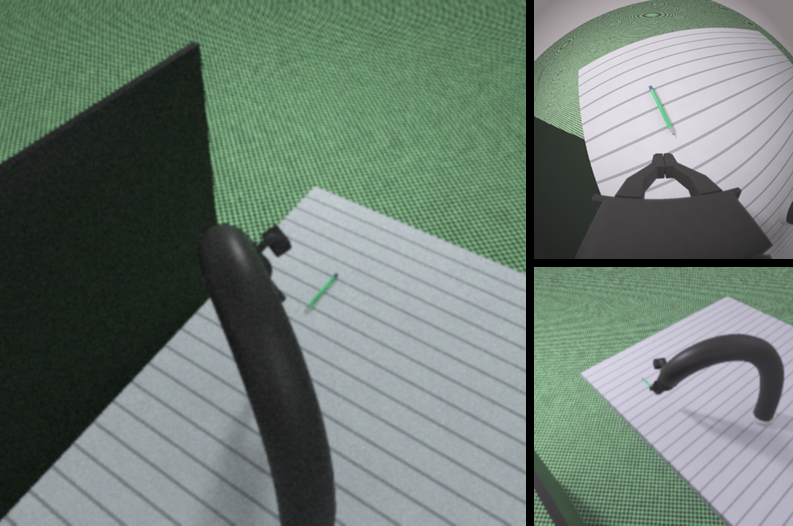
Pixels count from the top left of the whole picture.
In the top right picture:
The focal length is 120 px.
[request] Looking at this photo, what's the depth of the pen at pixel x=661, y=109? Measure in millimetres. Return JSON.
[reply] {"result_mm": 223}
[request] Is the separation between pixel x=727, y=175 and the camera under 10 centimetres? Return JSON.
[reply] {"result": false}
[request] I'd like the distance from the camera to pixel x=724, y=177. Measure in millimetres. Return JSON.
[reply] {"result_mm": 188}
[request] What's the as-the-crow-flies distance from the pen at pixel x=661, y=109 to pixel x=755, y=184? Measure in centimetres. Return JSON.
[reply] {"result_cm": 26}
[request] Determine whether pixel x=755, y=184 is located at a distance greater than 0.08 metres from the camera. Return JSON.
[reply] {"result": true}
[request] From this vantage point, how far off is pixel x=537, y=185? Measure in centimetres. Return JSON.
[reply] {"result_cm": 21}
